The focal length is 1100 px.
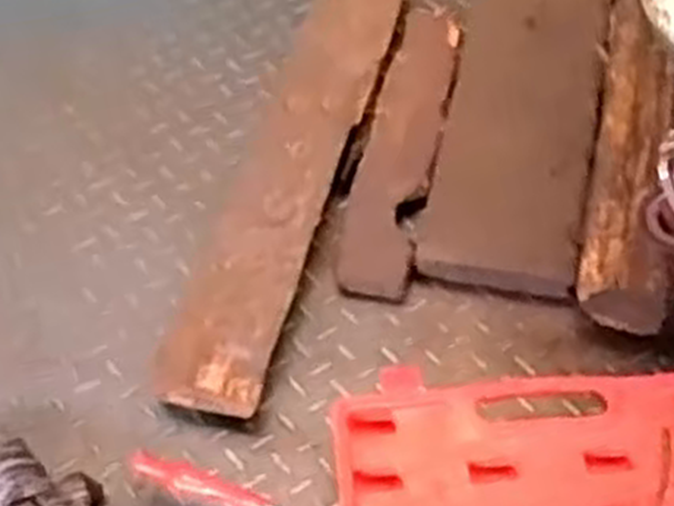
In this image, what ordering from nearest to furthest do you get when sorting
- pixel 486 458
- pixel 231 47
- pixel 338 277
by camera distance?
pixel 486 458 → pixel 338 277 → pixel 231 47

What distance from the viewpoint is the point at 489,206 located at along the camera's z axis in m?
1.042

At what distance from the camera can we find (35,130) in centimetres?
116.2

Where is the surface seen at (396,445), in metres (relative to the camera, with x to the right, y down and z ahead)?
(0.048, 0.154, 0.871)

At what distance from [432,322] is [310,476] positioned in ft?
0.639

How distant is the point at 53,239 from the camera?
1069 mm

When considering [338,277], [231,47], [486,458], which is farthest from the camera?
[231,47]

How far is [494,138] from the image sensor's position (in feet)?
3.561

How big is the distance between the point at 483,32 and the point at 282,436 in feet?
1.667

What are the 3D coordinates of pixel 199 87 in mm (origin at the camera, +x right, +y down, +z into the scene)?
(-144, -173, 1197)

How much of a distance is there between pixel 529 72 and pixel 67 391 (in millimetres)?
549

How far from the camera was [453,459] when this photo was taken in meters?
0.860

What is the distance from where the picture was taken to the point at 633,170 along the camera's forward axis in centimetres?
98.3

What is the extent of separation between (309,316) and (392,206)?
0.135 metres

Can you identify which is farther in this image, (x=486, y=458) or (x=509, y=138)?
(x=509, y=138)

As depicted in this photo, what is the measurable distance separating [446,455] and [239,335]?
0.691 ft

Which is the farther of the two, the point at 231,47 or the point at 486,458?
the point at 231,47

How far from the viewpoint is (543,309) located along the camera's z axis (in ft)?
3.272

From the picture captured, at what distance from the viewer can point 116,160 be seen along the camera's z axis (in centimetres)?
113.3

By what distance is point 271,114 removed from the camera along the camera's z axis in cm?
113.3

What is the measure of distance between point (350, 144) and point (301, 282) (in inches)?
6.25

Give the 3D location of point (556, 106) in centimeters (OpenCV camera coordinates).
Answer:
(21.8, -14.4, 110.2)
